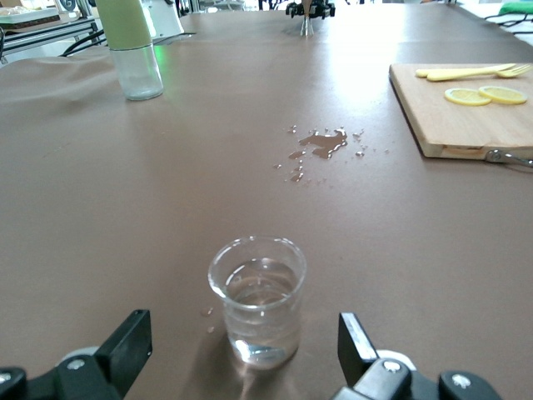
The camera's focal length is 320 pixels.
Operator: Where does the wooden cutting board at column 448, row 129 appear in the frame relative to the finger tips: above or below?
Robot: above
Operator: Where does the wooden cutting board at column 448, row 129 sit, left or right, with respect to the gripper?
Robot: right
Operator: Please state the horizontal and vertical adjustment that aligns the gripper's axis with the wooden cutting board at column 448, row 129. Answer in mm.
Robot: 219 mm to the right, 118 mm up
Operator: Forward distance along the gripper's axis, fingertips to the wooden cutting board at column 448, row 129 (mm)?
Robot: 216 mm
